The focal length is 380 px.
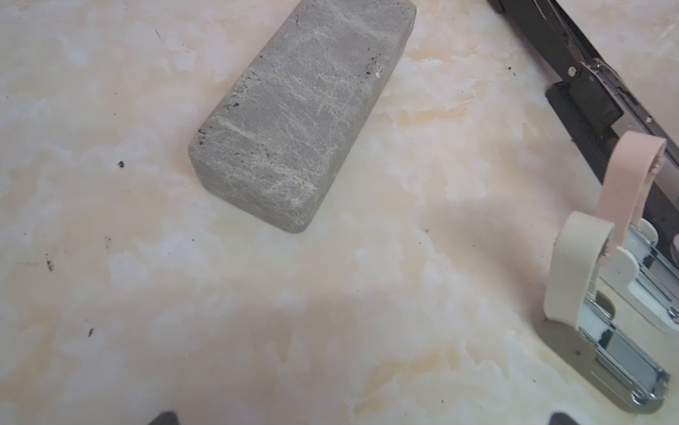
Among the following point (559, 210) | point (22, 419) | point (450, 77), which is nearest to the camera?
point (22, 419)

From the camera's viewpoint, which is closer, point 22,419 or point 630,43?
point 22,419

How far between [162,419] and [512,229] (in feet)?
0.64

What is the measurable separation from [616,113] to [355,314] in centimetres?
19.9

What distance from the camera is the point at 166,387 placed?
0.17 metres

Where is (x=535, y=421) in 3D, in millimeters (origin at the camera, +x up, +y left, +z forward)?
(-95, -95, 175)

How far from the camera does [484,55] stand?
276 mm

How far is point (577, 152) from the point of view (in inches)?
9.62

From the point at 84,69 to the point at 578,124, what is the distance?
0.32 m

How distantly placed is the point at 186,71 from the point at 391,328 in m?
0.20

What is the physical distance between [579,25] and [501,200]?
0.18m

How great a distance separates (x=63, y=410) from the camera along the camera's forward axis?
6.55 inches

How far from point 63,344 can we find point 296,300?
0.10 meters

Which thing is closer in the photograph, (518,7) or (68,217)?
(68,217)

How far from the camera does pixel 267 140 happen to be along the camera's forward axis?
0.619 feet

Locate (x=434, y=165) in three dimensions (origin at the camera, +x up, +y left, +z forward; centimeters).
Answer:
(2.7, -6.0, 23.2)

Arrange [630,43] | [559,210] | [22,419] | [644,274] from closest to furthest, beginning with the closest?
1. [22,419]
2. [644,274]
3. [559,210]
4. [630,43]

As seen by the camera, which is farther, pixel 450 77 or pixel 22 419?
pixel 450 77

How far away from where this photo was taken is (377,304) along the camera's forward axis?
19.4 cm

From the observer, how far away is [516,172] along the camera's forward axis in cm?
23.4

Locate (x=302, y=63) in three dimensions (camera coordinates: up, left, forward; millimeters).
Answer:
(77, 20, 211)

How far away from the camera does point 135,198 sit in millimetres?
209

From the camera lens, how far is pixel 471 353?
0.19 m
